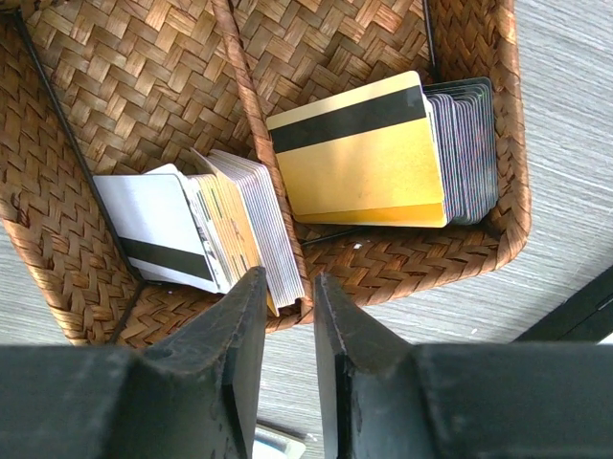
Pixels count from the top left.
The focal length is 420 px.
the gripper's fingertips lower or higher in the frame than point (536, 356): higher
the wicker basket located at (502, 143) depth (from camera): 6.2 inches
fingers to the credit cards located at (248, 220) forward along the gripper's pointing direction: 0.7 inches
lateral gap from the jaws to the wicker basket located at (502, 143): right: 3.2 inches
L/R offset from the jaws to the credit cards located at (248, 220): left: 0.6 inches
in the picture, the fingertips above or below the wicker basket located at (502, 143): below
